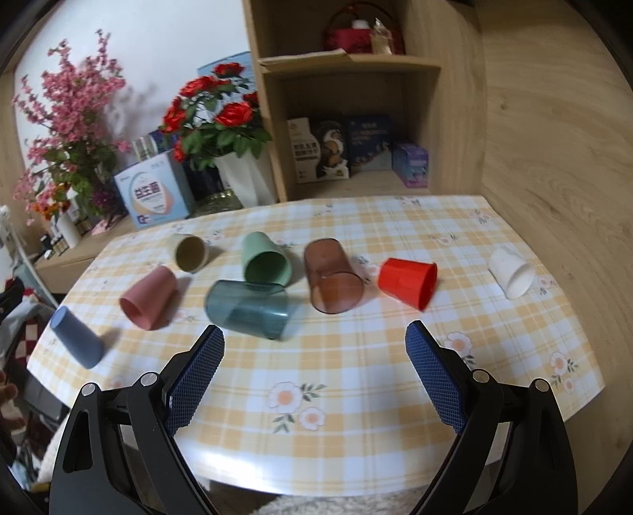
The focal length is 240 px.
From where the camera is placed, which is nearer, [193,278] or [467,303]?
[467,303]

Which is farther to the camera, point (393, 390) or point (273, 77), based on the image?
point (273, 77)

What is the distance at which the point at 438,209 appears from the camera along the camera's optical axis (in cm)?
50.5

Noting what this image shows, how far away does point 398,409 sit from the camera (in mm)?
206

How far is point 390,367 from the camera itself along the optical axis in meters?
0.247

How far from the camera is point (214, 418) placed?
0.713 ft

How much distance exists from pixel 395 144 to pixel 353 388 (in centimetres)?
74.5

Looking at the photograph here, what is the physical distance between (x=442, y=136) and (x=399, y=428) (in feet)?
1.960

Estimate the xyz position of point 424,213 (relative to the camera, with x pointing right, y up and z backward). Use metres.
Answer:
(0.249, 0.111, -0.499)

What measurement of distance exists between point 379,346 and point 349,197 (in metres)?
0.421

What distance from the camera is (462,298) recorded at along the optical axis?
303mm

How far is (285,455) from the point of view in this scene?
18.3cm

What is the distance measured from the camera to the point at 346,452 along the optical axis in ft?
0.589

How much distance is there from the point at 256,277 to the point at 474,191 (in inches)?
23.54

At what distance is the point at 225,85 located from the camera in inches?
16.18

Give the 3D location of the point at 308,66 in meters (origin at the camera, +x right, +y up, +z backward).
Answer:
(-0.009, 0.427, -0.406)
